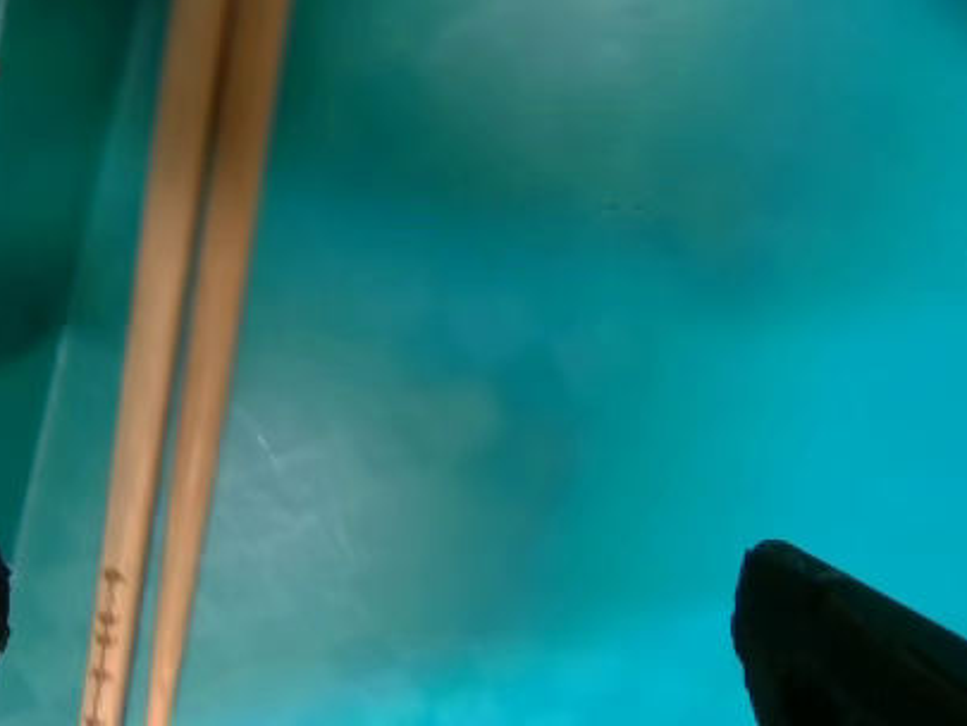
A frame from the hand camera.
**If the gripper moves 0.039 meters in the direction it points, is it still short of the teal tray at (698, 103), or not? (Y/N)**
Y

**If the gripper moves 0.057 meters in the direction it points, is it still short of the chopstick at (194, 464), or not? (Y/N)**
N

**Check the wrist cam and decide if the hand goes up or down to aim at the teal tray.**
I'd say up.

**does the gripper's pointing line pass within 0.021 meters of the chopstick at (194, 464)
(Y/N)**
N

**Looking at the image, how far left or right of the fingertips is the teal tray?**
Best guess: 0.051 meters right.

